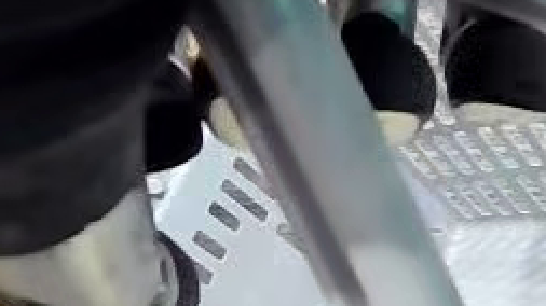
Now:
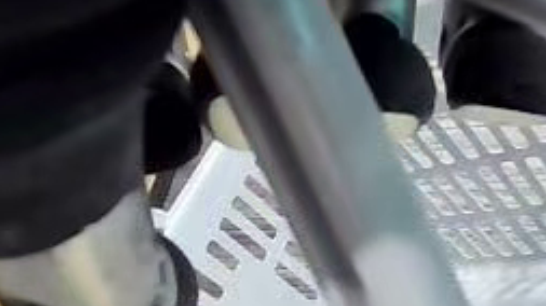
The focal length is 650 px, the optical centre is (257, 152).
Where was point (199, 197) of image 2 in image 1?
hidden
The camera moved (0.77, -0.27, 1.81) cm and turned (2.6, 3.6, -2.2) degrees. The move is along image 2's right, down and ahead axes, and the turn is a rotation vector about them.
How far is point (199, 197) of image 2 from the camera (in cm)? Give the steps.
In image 1: hidden, so can't triangulate
Estimated depth: about 31.3 cm
